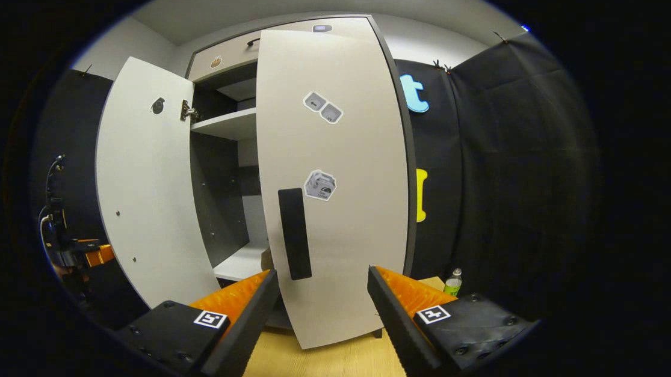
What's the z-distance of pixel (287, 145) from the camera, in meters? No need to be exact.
0.31
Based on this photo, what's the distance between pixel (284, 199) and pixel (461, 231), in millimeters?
1153
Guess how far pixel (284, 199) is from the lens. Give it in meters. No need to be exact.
0.32
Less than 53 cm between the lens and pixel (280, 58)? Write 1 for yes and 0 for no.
1
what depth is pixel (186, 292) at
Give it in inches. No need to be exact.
11
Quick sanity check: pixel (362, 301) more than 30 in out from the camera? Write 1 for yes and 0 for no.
0
